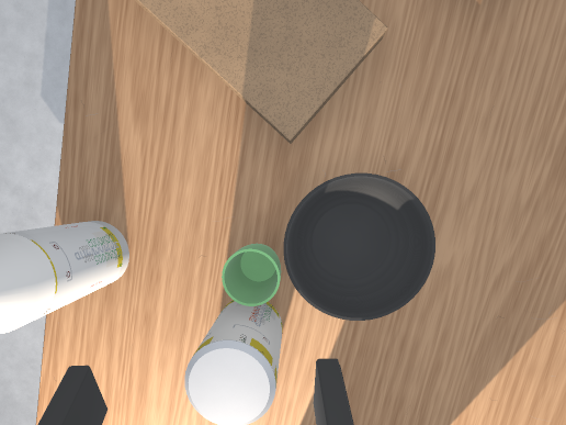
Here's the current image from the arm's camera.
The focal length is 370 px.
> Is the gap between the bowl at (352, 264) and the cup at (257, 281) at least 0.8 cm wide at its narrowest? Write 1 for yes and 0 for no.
0
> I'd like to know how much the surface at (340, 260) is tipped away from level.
0 deg
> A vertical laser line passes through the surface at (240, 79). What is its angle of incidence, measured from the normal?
0 deg
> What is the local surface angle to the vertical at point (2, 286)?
27 deg
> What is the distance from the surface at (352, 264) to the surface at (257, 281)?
9.4 cm
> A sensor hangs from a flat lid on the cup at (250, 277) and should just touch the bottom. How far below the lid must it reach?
6.1 cm
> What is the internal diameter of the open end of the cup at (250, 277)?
4.4 cm
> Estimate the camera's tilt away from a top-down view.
4 deg
